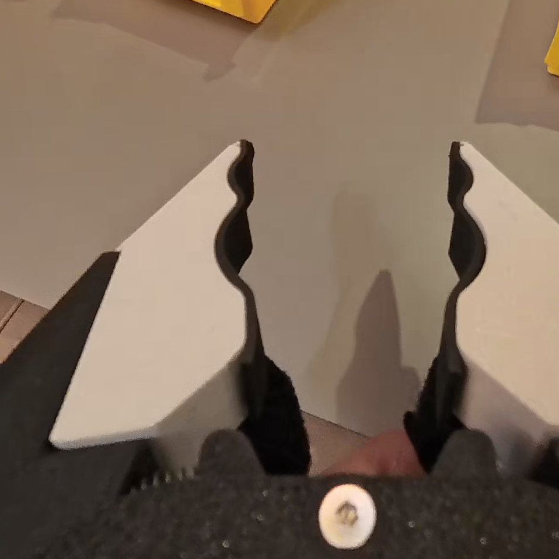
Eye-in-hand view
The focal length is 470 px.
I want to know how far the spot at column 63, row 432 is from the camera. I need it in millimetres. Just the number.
72

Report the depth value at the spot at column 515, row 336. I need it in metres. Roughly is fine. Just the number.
0.07

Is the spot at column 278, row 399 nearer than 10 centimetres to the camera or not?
No

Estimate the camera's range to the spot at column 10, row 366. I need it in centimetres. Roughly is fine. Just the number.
8

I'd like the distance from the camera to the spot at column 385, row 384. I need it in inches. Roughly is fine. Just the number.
8

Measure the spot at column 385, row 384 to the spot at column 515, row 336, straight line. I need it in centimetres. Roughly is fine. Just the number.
13

